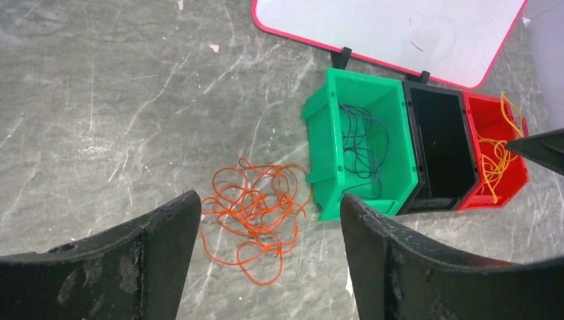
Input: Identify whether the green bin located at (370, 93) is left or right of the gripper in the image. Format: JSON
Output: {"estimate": "right"}
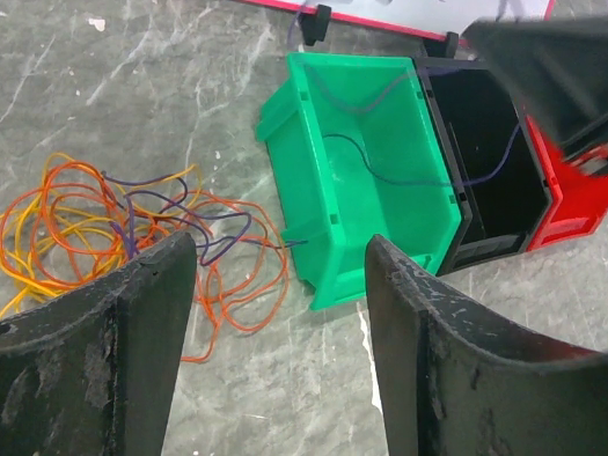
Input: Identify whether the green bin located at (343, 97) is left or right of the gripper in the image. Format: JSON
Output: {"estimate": "right"}
